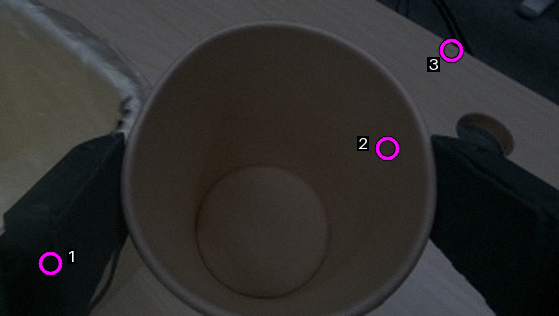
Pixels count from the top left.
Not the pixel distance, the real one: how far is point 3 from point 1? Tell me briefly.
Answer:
Point 1 lies at a distance from point 3 of about 0.452m.
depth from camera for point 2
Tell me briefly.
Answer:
The depth at point 2 is 0.108m.
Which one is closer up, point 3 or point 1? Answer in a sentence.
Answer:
Of point 3 and point 1, the one in front from the camera's view is point 1.
